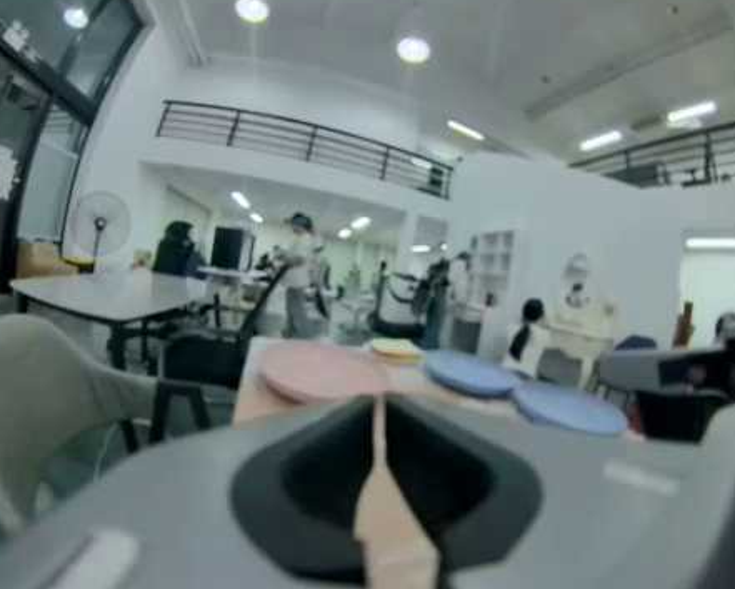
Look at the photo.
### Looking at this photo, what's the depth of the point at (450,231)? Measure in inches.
Somewhere near 184.9 inches.

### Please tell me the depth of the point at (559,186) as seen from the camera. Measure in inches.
About 98.6 inches.

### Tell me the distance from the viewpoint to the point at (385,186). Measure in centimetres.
Maybe 440.2 centimetres.

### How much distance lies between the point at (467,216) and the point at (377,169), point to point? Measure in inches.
It comes to 76.8 inches.

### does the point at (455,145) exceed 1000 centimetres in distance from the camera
nope

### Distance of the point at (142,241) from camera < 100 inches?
nope

